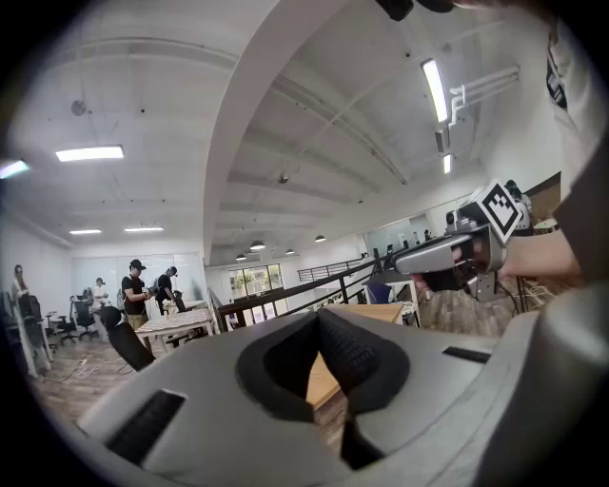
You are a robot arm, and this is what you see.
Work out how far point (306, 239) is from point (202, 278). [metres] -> About 6.004 metres
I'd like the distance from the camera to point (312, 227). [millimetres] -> About 8790 millimetres
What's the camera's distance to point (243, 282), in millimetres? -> About 7893 millimetres
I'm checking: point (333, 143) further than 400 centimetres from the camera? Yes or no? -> No
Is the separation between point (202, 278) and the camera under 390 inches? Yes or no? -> Yes
